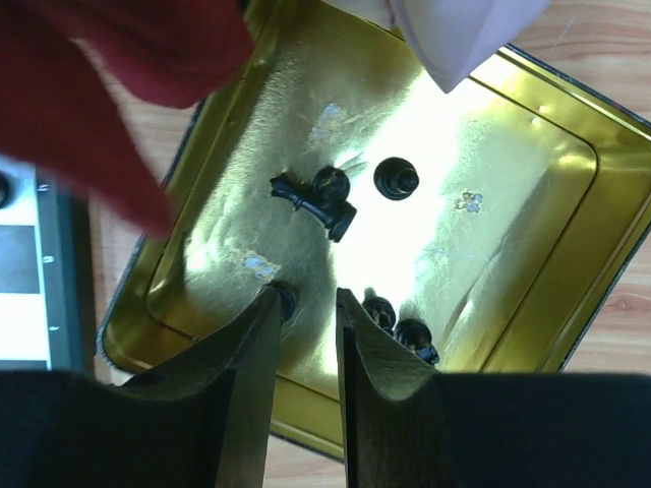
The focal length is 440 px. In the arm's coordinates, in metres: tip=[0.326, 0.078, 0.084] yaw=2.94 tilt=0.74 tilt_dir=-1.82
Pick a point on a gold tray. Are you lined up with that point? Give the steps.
Gold tray: pixel (494, 256)
Where the gripper would land if lowered straight down: (307, 264)
Gap right in the picture ≈ 0.091 m
Gap up in the picture ≈ 0.003 m
Picture right, in the arm's axes = (cos(yaw), sin(yaw)) = (cos(2.94), sin(2.94)) = (-0.980, 0.200)
Picture up, in the arm's axes = (-sin(yaw), cos(yaw)) = (-0.200, -0.980)
Move = gap right × picture right + gap up × picture up = 0.091 × (-0.980, 0.200) + 0.003 × (-0.200, -0.980) = (-0.090, 0.015) m
Target = tip + move = (0.326, 0.078) + (-0.090, 0.015) = (0.236, 0.093) m
Distance to move = √((-0.090)² + 0.015²) = 0.091 m
Lined up (within 0.02 m)? 0.091 ≥ 0.02, so no
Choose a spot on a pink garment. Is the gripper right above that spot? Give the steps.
Pink garment: pixel (456, 29)
Where the gripper would land if lowered straight down: (307, 264)
Gap right in the picture ≈ 0.040 m
Gap up in the picture ≈ 0.080 m
Picture right, in the arm's axes = (cos(yaw), sin(yaw)) = (cos(2.94), sin(2.94)) = (-0.980, 0.200)
Picture up, in the arm's axes = (-sin(yaw), cos(yaw)) = (-0.200, -0.980)
Move = gap right × picture right + gap up × picture up = 0.040 × (-0.980, 0.200) + 0.080 × (-0.200, -0.980) = (-0.055, -0.070) m
Target = tip + move = (0.326, 0.078) + (-0.055, -0.070) = (0.271, 0.008) m
Distance to move = √((-0.055)² + (-0.070)²) = 0.089 m
Lined up (within 0.02 m)? 0.089 ≥ 0.02, so no
